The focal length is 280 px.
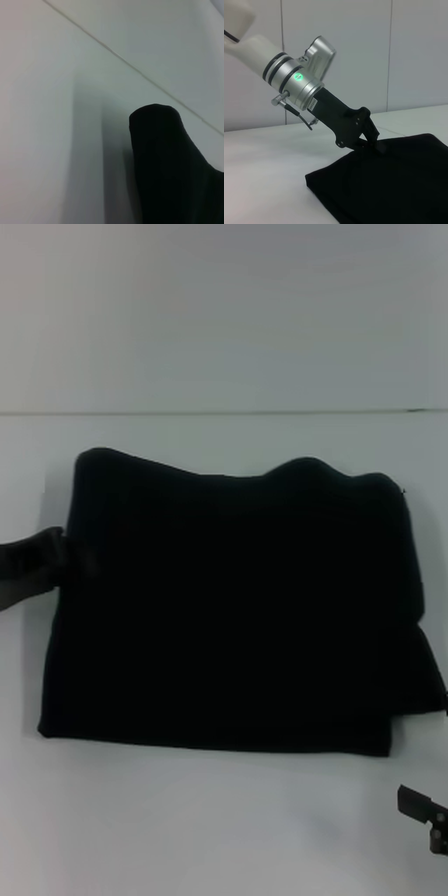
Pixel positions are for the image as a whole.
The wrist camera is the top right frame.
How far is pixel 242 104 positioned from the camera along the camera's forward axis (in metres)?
0.76

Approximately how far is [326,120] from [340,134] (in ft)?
0.10

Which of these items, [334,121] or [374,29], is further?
[374,29]

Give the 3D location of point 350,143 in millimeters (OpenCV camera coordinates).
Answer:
(23, 50, 455)

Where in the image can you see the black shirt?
(404, 182)

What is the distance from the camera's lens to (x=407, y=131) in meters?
0.74

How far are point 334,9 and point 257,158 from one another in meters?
0.52

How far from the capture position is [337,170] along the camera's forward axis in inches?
18.55

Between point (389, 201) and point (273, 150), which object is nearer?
point (389, 201)

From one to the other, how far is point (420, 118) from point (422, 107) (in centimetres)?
22.6

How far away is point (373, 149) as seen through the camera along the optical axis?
1.631 ft

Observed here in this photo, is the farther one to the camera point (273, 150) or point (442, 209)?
point (273, 150)

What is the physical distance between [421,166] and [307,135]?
0.31 m

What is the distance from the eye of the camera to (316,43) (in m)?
0.49

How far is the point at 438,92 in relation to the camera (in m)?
1.14

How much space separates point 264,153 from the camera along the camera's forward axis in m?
0.57

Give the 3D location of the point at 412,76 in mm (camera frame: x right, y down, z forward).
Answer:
(286, -132, 1054)

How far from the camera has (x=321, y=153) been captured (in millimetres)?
564
